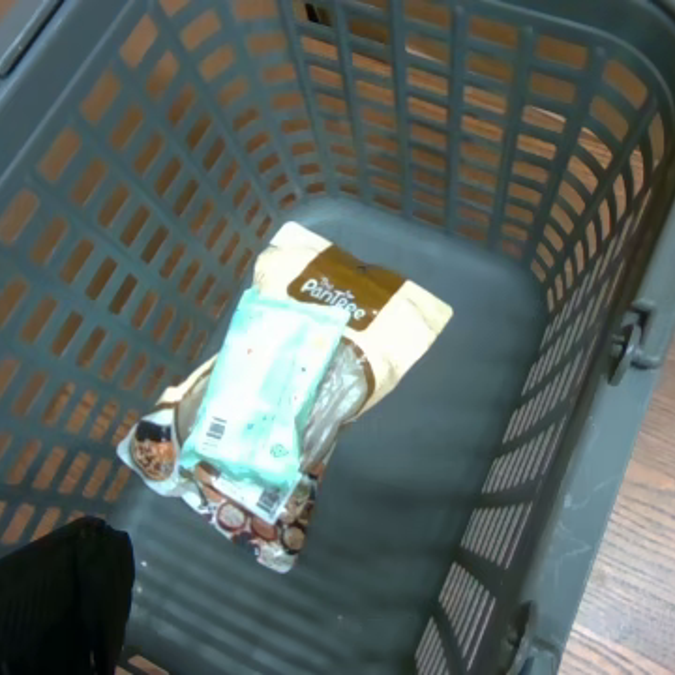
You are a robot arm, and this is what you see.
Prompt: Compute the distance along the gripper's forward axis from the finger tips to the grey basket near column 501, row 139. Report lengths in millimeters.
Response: Approx. 303 mm.

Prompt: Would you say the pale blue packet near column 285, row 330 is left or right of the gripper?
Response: It's left for the pale blue packet near column 285, row 330.

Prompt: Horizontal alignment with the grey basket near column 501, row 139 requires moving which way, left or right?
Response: The answer is right.

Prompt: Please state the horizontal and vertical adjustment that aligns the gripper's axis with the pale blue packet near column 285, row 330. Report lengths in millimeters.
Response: Shift 88 mm left and 106 mm down.

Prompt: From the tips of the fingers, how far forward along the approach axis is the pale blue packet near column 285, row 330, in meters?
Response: About 0.305 m.

